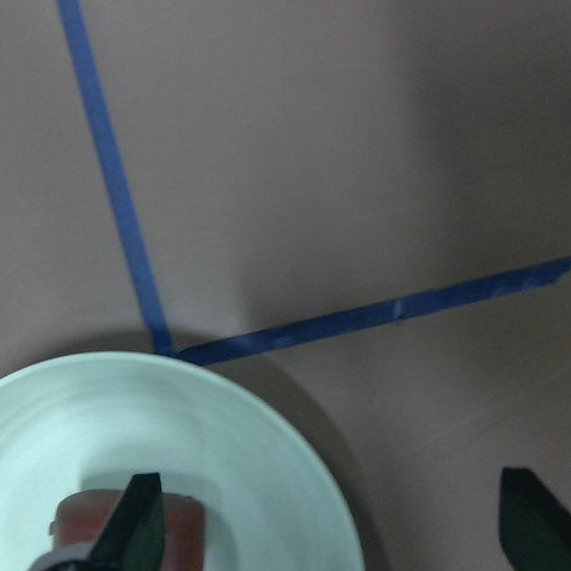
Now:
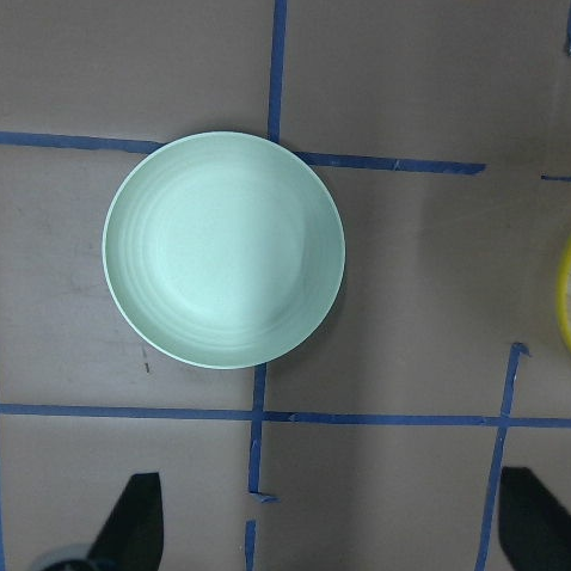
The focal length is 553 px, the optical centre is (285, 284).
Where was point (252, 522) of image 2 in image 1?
out of view
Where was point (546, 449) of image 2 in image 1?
out of view
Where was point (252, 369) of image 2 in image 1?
out of view
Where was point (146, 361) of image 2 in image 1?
out of view
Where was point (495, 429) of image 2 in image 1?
out of view
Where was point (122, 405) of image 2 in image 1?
out of view
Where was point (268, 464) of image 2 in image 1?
out of view
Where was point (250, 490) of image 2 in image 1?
out of view
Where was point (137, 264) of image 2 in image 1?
out of view
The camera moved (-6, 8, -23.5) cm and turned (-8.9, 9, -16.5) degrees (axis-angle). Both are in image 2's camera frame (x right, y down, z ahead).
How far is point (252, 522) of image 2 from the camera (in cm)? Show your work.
Same point in image 1: out of view, so can't triangulate
Depth: about 55.1 cm
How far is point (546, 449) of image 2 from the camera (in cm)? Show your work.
Same point in image 1: out of view, so can't triangulate
Depth: about 55.8 cm
